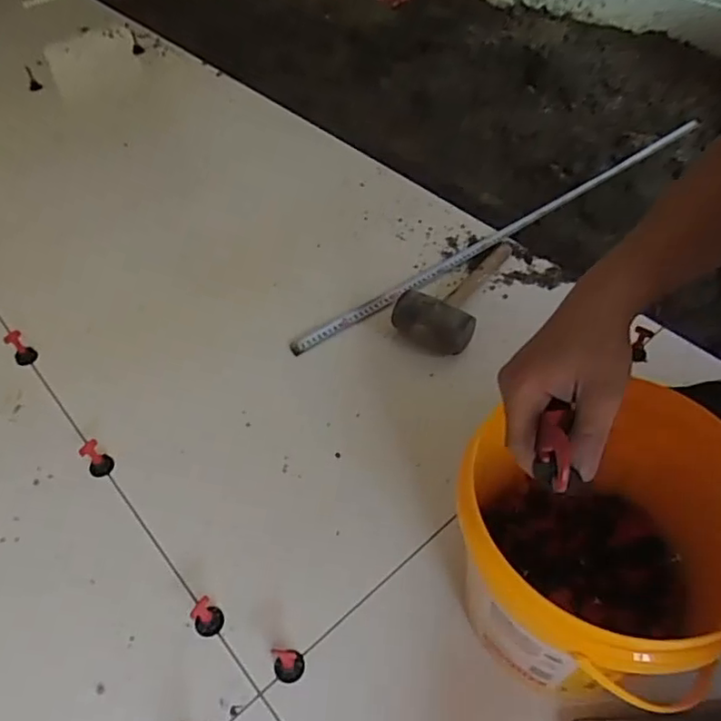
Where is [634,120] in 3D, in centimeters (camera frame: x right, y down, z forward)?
(62.7, -55.0, 139.3)

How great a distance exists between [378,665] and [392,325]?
0.473 metres

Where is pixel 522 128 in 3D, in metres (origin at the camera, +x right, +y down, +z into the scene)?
(0.368, -0.527, 1.380)

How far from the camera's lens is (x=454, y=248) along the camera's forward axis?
1075 millimetres

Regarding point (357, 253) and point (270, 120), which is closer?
point (357, 253)

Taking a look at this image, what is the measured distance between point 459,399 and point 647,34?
1306 mm

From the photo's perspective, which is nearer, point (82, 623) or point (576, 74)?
point (82, 623)

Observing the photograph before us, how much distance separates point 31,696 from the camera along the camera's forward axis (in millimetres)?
624

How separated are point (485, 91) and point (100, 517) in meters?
1.312

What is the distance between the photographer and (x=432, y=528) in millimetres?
731

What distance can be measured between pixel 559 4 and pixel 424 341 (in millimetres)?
1454

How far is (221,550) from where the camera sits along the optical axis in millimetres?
721

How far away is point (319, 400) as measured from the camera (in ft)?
2.781

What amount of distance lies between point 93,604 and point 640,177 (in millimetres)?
1173

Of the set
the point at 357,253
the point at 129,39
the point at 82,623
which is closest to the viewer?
the point at 82,623

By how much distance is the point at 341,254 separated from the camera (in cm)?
105.5

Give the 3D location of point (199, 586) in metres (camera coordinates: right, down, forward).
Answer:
(-0.184, 0.258, 0.695)

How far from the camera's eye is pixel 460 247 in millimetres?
1073

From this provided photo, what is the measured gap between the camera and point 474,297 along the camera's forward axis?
99.0cm

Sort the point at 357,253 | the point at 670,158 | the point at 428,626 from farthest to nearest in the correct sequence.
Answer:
the point at 670,158 → the point at 357,253 → the point at 428,626

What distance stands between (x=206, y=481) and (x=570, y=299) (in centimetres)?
53.5

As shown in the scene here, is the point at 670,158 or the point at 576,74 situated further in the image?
the point at 576,74

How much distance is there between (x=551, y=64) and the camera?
1.517 m
